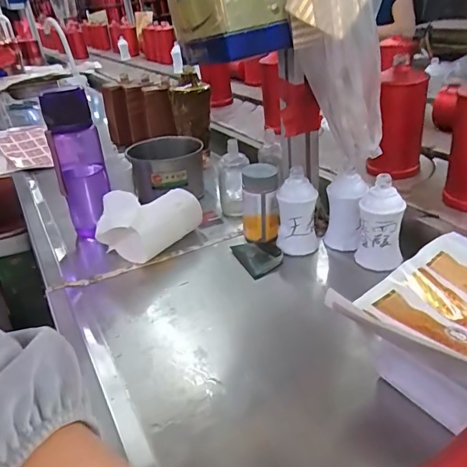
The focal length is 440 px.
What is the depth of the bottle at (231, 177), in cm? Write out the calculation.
Endpoints: (236, 138), (225, 215)
Physical size ≈ 12.9 cm
Apparent size = √((236 - 225)² + (215 - 138)²) = 78 px
Distance = focal length × physical size / apparent size = 440 × 12.9 / 78 = 72.8 cm
